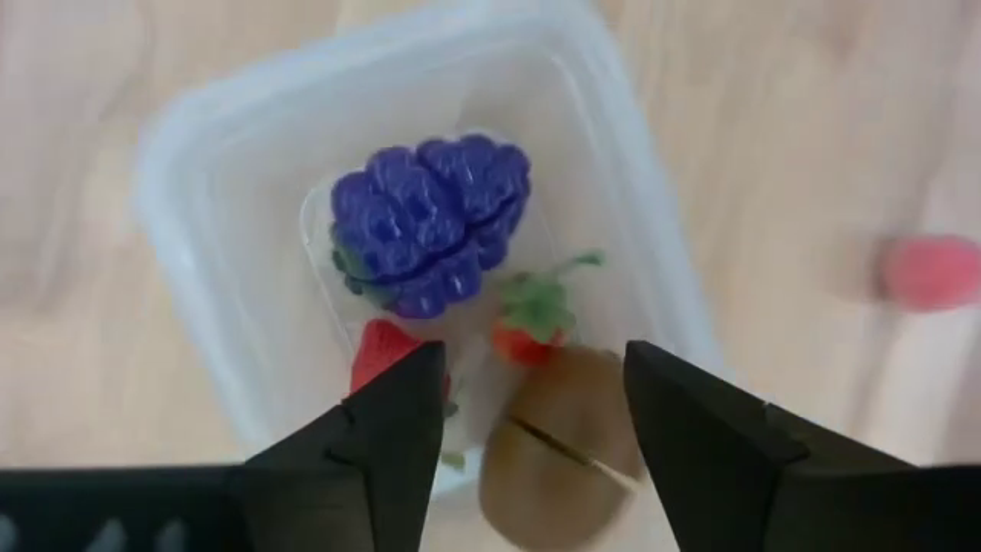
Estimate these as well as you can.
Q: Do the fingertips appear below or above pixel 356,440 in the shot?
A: above
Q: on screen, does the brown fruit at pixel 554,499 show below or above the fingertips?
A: below
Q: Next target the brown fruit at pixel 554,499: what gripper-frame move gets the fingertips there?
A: right by 0.006 metres, then down by 0.049 metres, then forward by 0.012 metres
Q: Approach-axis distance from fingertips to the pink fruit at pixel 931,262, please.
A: 0.077 metres
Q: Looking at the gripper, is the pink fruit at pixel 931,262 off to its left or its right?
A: right
